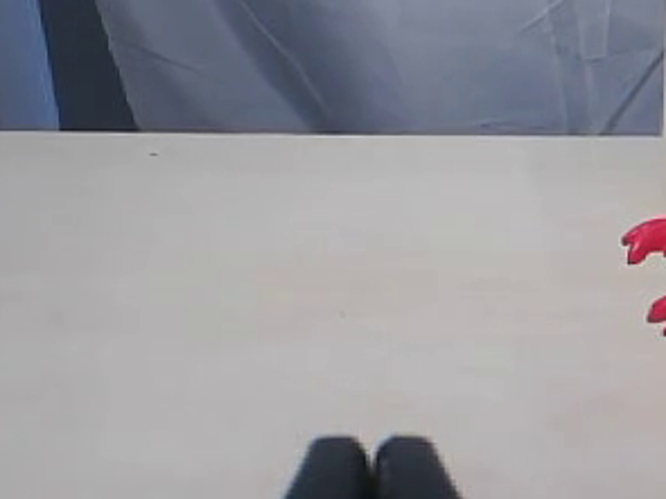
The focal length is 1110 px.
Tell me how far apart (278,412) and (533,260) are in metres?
0.17

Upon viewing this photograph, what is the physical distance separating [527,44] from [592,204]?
263 mm

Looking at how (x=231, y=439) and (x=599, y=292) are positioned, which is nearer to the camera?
(x=231, y=439)

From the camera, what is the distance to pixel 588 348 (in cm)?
48.5

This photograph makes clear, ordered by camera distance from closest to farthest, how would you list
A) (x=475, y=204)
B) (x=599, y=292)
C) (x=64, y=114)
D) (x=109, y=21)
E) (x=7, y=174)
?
(x=599, y=292) < (x=475, y=204) < (x=7, y=174) < (x=109, y=21) < (x=64, y=114)

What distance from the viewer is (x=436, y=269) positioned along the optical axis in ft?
1.80

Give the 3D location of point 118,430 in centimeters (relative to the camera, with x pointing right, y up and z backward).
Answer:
(-8.5, -7.2, -44.9)

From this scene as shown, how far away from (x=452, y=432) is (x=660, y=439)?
80 millimetres

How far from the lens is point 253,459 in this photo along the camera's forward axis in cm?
43.0

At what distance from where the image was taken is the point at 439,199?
0.62 metres

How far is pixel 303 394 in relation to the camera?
1.527 feet

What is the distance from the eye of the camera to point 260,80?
951mm

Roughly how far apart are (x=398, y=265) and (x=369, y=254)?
0.02 metres

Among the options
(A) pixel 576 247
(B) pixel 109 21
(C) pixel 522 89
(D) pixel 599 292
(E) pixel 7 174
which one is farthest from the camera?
(B) pixel 109 21

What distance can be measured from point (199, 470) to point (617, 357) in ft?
0.61

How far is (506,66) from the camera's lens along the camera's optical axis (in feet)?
2.77

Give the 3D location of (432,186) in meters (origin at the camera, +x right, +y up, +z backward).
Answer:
(0.057, 0.036, -0.632)

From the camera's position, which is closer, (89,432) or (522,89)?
(89,432)

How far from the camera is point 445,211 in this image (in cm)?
60.3

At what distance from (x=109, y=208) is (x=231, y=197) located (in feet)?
0.22

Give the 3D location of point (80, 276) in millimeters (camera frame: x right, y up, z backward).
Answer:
(-126, -13, -557)

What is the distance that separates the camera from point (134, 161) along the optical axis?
677 millimetres

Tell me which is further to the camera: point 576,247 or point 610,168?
point 610,168
